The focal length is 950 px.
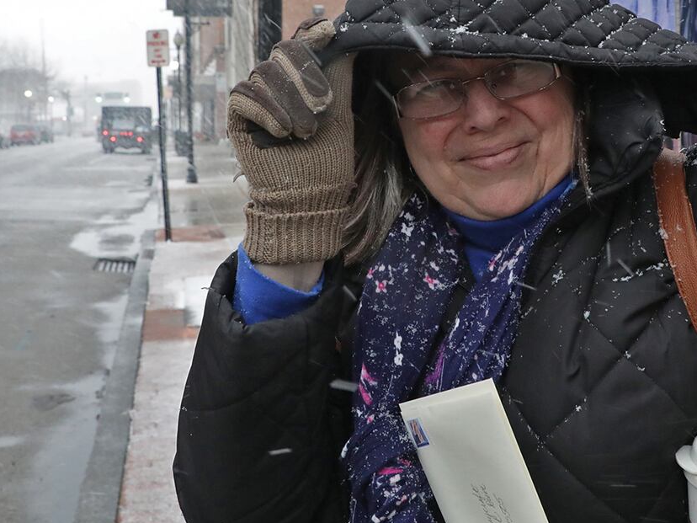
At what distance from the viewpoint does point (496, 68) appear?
1.56 metres

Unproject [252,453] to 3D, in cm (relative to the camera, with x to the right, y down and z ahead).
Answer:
(-16, 32, 163)

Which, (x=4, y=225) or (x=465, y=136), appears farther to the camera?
(x=4, y=225)

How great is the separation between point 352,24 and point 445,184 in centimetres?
33

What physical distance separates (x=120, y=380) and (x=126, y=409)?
2.36ft

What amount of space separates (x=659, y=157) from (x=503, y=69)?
289 millimetres

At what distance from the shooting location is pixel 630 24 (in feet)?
5.05

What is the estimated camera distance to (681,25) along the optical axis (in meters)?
3.71

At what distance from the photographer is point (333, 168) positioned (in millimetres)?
1624

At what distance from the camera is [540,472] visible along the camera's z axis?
1.43 metres

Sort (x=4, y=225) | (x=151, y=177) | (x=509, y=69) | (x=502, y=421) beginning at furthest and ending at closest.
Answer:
(x=151, y=177) > (x=4, y=225) > (x=509, y=69) > (x=502, y=421)

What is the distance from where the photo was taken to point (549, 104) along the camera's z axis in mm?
1580

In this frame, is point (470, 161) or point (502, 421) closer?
point (502, 421)

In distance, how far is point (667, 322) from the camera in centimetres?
139

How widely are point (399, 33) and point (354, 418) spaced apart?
658 millimetres

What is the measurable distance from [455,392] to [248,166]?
527 mm

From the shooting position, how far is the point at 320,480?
1.73 meters

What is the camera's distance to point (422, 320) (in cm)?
157

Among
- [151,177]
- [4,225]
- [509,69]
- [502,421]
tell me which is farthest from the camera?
[151,177]

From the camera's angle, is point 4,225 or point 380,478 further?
point 4,225

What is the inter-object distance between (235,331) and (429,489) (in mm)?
406

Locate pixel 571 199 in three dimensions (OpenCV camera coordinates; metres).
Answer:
(0.35, -0.10, 1.49)

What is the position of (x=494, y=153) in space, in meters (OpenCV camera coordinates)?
(0.25, -0.18, 1.59)
